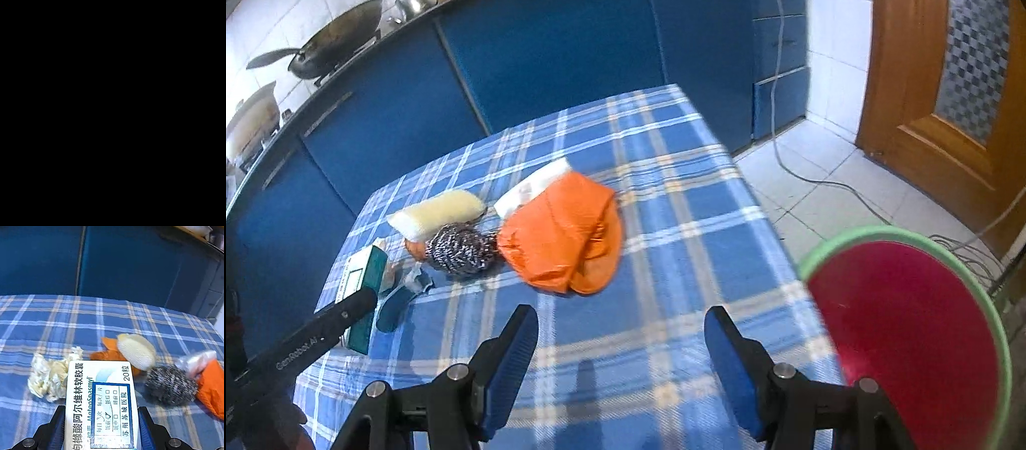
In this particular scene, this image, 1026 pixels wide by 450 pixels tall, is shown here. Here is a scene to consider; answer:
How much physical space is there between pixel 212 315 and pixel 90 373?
139.5 centimetres

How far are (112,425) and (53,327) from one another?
0.681ft

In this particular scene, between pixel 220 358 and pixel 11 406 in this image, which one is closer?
pixel 11 406

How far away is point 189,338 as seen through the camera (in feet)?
1.05

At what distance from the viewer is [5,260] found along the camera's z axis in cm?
36.6

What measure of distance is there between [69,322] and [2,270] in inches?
11.94

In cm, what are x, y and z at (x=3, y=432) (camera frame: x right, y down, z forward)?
(-10.7, 8.8, 12.1)

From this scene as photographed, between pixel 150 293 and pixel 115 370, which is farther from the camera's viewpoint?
pixel 150 293

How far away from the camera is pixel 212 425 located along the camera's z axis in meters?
0.17

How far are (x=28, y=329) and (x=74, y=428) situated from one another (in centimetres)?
20.7

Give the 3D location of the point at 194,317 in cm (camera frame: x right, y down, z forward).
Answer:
(22.3, -6.3, 41.8)

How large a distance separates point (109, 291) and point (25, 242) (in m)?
0.35

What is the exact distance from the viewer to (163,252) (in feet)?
2.02

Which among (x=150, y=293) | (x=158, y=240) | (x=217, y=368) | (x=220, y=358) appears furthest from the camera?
(x=150, y=293)

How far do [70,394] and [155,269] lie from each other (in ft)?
2.21

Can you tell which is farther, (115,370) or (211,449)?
(211,449)

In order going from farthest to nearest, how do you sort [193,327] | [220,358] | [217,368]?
[193,327] → [220,358] → [217,368]

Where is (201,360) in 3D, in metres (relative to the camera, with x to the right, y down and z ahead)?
(0.133, 0.028, 0.223)

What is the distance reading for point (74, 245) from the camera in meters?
0.45

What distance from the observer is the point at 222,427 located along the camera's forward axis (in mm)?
168

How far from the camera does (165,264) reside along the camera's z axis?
661 mm

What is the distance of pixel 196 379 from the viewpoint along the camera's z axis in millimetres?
215

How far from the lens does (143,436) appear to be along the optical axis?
0.09m
